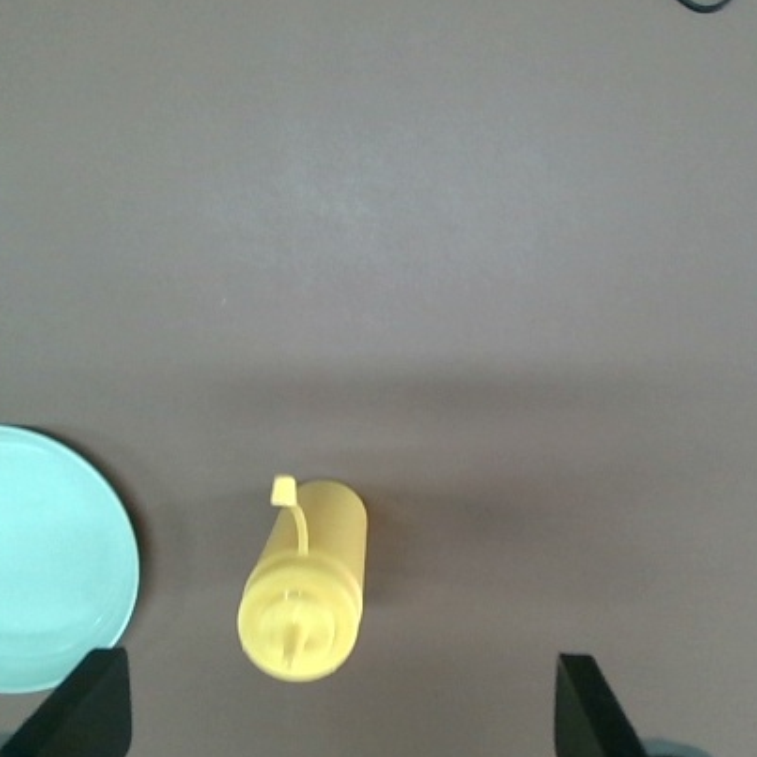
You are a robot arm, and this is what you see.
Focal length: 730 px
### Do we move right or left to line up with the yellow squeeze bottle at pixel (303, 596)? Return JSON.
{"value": "left"}

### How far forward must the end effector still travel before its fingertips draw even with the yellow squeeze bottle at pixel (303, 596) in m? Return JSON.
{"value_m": 0.192}

